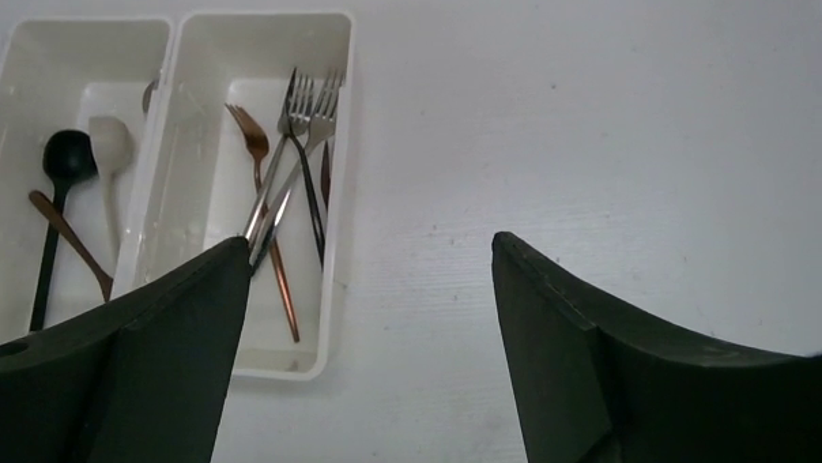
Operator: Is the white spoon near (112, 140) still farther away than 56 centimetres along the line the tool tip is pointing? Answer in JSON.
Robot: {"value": false}
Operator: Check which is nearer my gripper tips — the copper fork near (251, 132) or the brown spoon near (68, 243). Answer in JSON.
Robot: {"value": "copper fork"}
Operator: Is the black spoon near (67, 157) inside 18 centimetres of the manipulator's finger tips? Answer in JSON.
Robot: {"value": false}
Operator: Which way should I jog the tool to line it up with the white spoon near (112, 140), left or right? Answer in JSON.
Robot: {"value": "left"}
